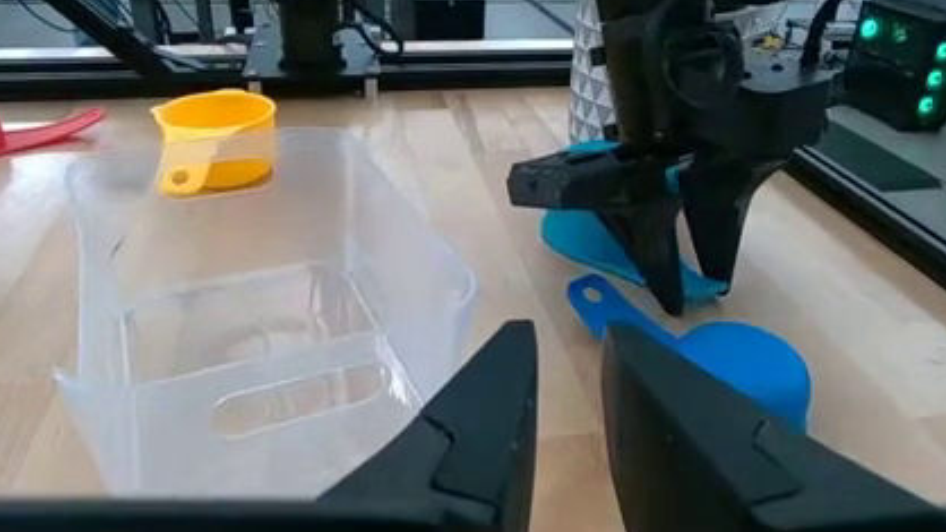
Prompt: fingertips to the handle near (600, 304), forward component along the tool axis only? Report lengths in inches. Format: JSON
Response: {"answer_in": 10.0}

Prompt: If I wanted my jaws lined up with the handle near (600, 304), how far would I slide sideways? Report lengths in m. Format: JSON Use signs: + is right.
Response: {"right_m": 0.044}

